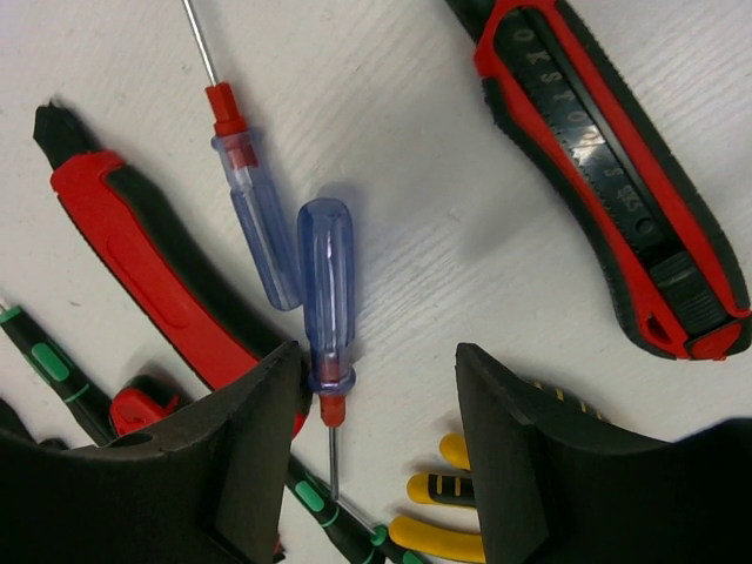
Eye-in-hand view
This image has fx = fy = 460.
The red-and-black cutter @ column 557, row 96 vs. the blue screwdriver @ column 324, row 222 — which is nearer the gripper? Return JSON. -> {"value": "blue screwdriver"}
sideways offset the black-green screwdriver @ column 87, row 402 vs gripper
(in m) Return JSON. Count right as positive. -> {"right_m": -0.145}
How far ahead, along the approach direction, is the black-green screwdriver @ column 87, row 402 from the gripper fingers (m)? Return JSON. -> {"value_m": 0.029}
